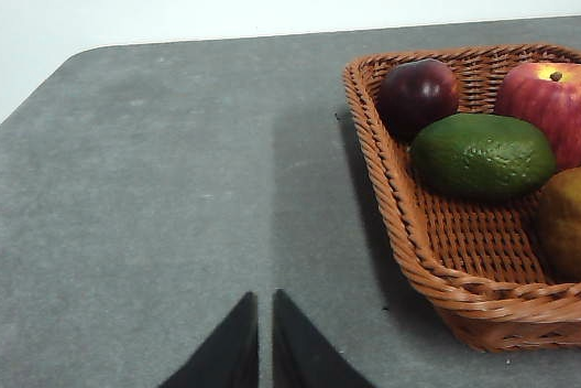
1. farther from camera: the green avocado near (473, 157) or the brownish-yellow fruit?
green avocado
2. Width of the green avocado near (473, 157) please. I need it in centimeters.
5.4
3. Checking: how far is the red apple near (561, 97) from my camera right now (centimeters)?
31.5
